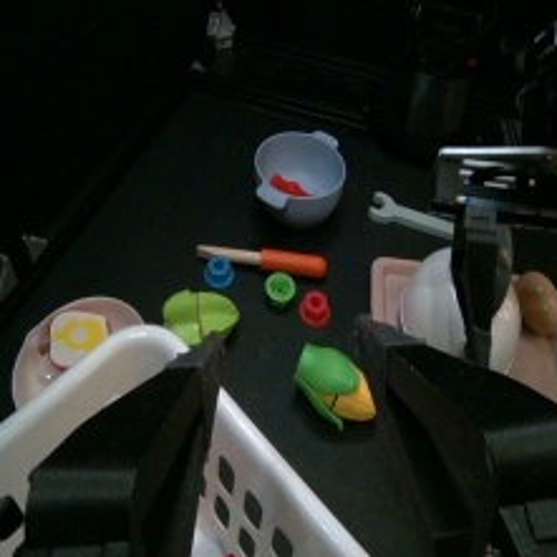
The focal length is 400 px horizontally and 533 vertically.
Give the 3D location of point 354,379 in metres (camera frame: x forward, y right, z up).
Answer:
(0.358, 0.069, -0.069)

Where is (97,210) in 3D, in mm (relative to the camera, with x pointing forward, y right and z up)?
(504, -231, 65)

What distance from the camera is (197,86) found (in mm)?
697

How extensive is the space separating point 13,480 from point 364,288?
1.173 feet

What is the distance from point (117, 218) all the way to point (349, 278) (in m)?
0.295

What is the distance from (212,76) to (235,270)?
0.353 m

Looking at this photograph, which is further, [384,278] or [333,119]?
[333,119]

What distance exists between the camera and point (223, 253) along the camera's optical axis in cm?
46.7

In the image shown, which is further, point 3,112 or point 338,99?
point 338,99

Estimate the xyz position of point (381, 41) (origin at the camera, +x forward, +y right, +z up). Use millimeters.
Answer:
(754, 198, 342)

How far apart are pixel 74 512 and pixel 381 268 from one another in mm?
440

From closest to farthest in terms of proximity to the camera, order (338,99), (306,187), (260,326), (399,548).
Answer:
(399,548) → (260,326) → (306,187) → (338,99)

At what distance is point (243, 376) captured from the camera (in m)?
0.391

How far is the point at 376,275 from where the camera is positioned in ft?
1.541

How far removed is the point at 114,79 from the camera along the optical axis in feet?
1.741

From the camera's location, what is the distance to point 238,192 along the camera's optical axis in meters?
0.546

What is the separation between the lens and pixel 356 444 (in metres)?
0.361

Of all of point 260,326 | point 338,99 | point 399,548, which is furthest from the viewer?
point 338,99

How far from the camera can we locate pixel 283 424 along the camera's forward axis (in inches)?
14.45

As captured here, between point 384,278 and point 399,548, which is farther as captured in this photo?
point 384,278

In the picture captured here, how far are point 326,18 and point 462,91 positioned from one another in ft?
0.968

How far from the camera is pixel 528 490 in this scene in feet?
0.231

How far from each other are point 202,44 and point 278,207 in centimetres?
40.1
